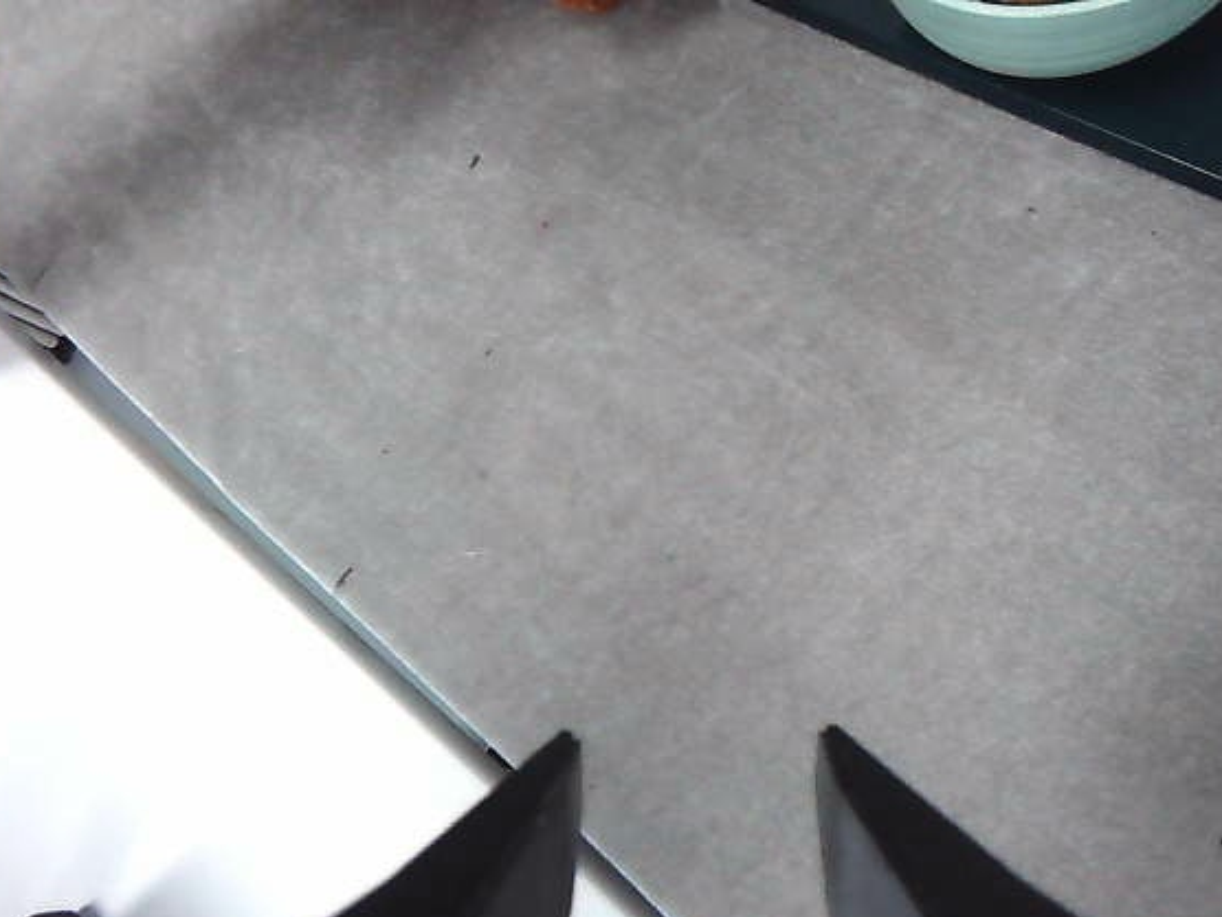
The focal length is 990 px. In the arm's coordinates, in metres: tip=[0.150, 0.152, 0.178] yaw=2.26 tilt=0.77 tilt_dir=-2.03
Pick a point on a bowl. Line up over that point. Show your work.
Bowl: pixel (1051, 36)
Going straight down, the gripper lands at: (909, 810)
Gap right in the picture ≈ 0.056 m
Gap up in the picture ≈ 0.182 m
Picture right, in the arm's axes = (cos(yaw), sin(yaw)) = (cos(2.26), sin(2.26)) = (-0.636, 0.772)
Picture up, in the arm's axes = (-sin(yaw), cos(yaw)) = (-0.772, -0.636)
Move = gap right × picture right + gap up × picture up = 0.056 × (-0.636, 0.772) + 0.182 × (-0.772, -0.636) = (-0.176, -0.073) m
New position = tip + move = (0.150, 0.152) + (-0.176, -0.073) = (-0.026, 0.079) m
Distance to move = √((-0.176)² + (-0.073)²) = 0.191 m
Lined up before moving (within 0.02 m)? 0.191 ≥ 0.02, so no
